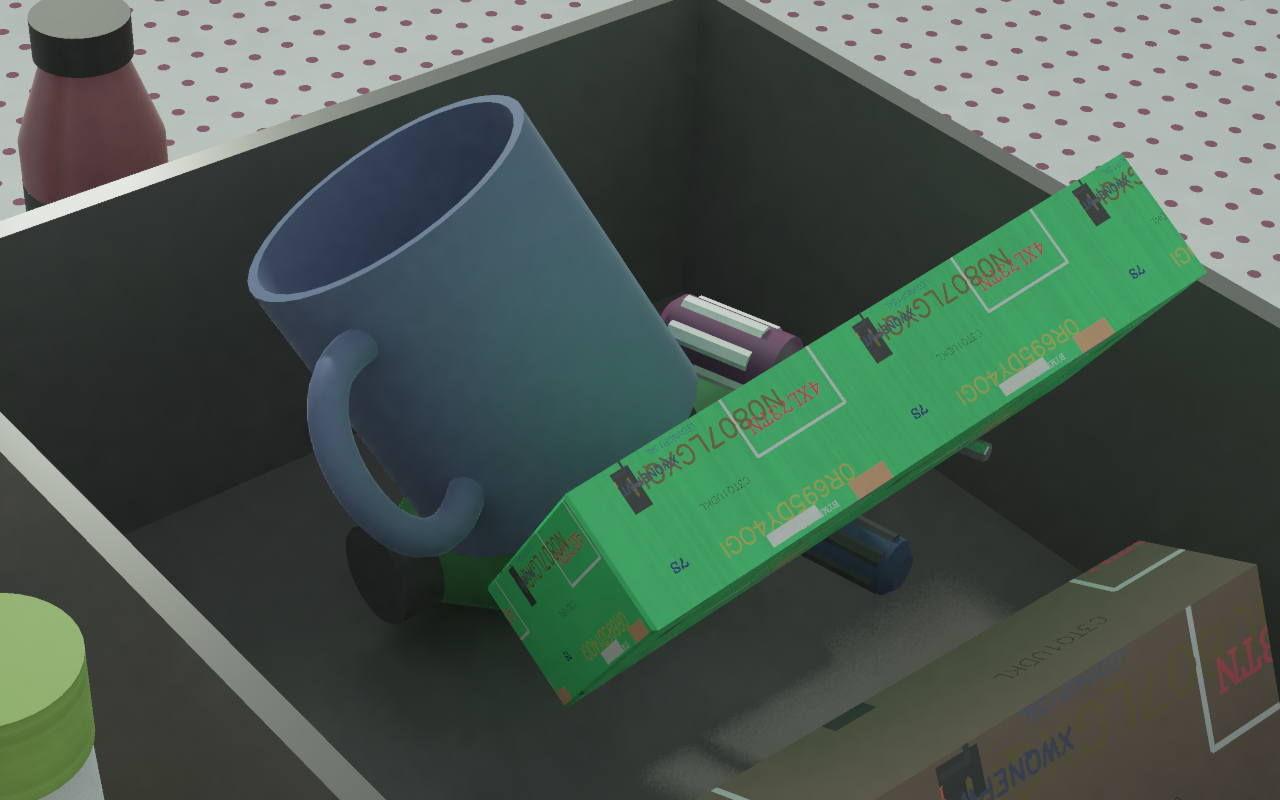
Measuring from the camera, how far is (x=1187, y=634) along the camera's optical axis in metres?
0.59

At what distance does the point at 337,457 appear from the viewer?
583mm

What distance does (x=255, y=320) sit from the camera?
28.88 inches

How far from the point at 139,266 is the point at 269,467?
98 millimetres

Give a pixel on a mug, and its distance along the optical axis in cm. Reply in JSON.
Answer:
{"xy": [466, 332], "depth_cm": 60.1}

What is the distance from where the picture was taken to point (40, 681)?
1.191 ft

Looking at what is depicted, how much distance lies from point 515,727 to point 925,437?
180mm

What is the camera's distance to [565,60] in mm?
765

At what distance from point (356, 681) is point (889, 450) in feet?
0.68

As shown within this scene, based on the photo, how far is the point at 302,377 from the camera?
75.8cm

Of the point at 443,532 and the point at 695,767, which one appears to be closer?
the point at 443,532

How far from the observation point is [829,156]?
30.28 inches

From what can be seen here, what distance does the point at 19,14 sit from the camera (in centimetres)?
273.9

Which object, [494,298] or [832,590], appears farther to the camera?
[832,590]

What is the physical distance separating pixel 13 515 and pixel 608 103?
270mm

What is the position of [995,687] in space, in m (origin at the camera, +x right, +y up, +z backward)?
(0.083, -0.067, -0.574)

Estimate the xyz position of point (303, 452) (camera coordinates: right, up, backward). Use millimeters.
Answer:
(-106, -17, -775)

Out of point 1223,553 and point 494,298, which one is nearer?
point 494,298
